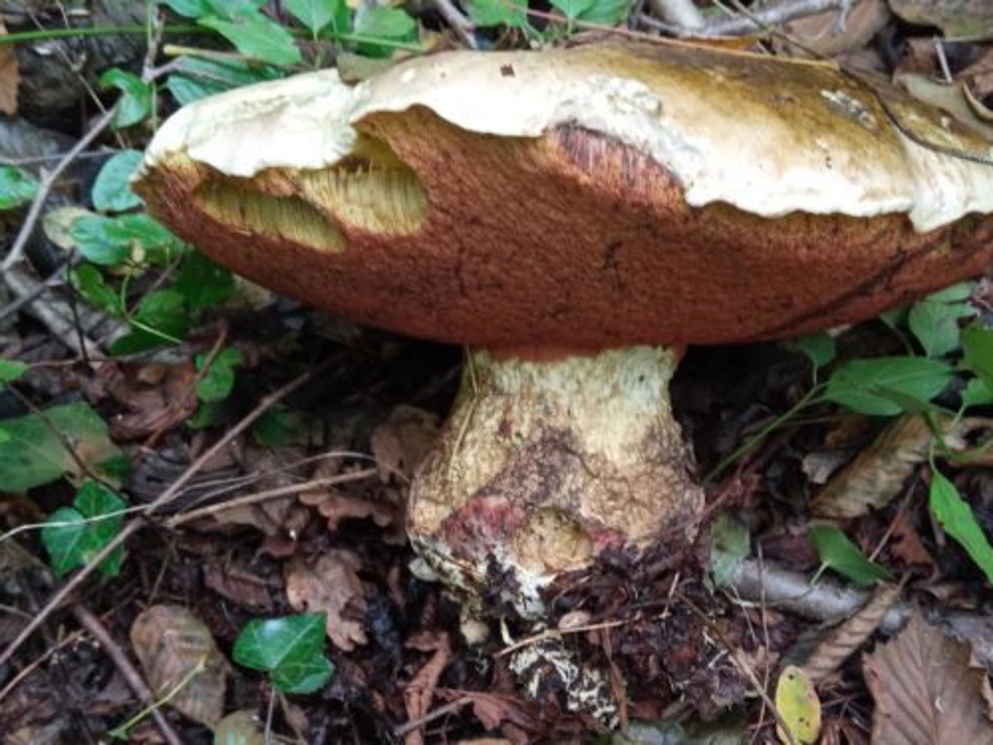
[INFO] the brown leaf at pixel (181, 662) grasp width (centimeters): 1.9
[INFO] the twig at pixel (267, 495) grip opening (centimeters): 0.3
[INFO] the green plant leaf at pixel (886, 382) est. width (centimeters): 1.4
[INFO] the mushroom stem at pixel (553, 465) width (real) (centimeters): 6.9
